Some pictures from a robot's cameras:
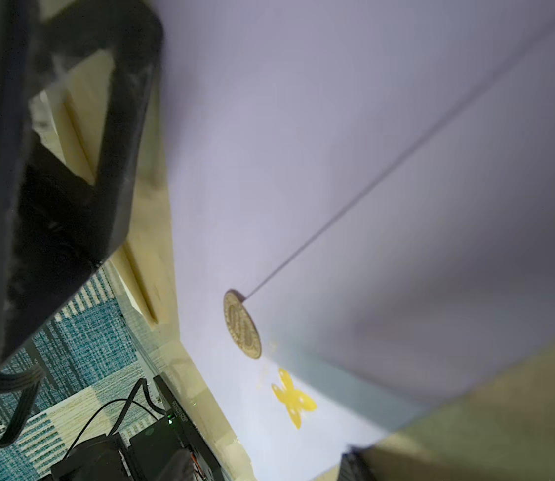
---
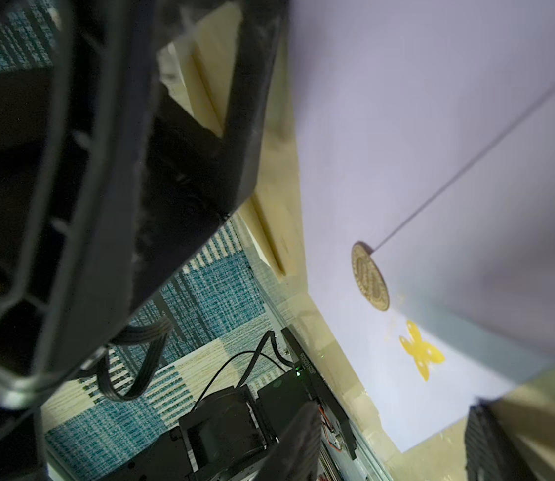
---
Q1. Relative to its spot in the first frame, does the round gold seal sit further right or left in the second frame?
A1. right

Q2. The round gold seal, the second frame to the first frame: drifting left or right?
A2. left

